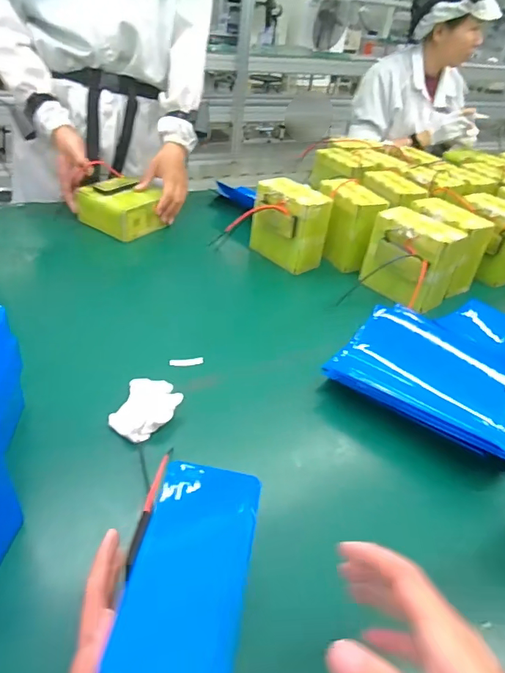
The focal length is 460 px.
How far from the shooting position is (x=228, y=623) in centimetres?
28.5

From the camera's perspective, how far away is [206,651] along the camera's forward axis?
274mm

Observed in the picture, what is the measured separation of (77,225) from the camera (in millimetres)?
946

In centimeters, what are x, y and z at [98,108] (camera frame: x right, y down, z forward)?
(-33.8, -50.1, 99.1)

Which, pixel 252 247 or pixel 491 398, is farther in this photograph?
pixel 252 247

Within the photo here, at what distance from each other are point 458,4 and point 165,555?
1639mm

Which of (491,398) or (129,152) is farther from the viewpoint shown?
(129,152)

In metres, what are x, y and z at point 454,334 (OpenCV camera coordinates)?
(0.387, -0.004, 0.904)

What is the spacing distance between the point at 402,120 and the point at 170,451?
1444 mm

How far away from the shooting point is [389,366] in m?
0.70

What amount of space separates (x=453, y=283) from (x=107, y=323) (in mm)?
629

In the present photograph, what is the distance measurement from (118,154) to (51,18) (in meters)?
0.28

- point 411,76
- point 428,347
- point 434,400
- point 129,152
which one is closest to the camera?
point 434,400

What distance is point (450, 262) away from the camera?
32.08 inches

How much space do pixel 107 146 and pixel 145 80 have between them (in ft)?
0.55

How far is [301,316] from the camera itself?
78.6 centimetres

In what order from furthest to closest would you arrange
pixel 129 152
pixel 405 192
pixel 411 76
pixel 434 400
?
pixel 411 76, pixel 129 152, pixel 405 192, pixel 434 400

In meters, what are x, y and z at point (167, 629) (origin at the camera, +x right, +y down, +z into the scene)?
(-0.050, 0.172, 0.279)

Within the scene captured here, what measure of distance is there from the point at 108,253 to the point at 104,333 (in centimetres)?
24.9

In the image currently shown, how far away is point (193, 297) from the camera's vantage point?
0.81 metres

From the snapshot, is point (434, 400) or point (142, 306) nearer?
point (434, 400)

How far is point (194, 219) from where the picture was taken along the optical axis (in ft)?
3.49

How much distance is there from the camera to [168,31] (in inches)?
38.03
